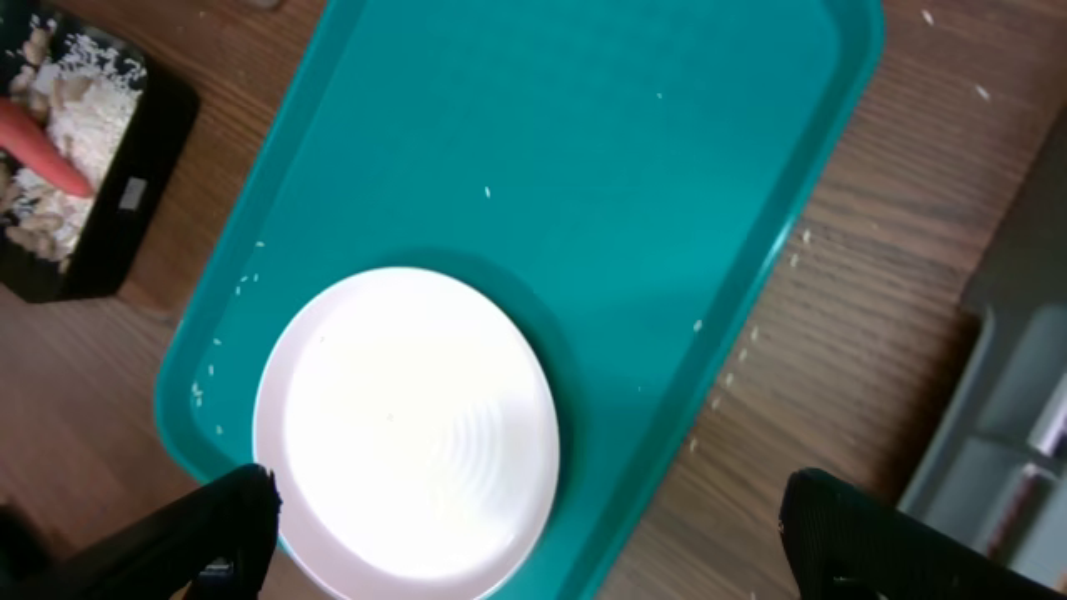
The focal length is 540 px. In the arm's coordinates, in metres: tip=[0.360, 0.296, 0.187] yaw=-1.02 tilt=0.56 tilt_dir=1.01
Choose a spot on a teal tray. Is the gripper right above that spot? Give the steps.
Teal tray: at (561, 150)
Where the gripper would land: (630, 391)
Error right in the image ≈ -0.038 m
Error up in the image ≈ 0.130 m
Image right, in the arm's axes = (cos(yaw), sin(yaw)) = (cos(-1.02), sin(-1.02)) = (0.523, -0.852)
Image up, in the arm's axes = (-sin(yaw), cos(yaw)) = (0.852, 0.523)
Move = error right · image right + error up · image up = -0.038 · (0.523, -0.852) + 0.130 · (0.852, 0.523) = (0.091, 0.100) m
Target = tip + move = (0.360, 0.296) + (0.091, 0.100) = (0.451, 0.396) m
Length of the move = √(0.091² + 0.100²) = 0.135 m
Lined up (within 0.02 m)? 0.135 ≥ 0.02, so no
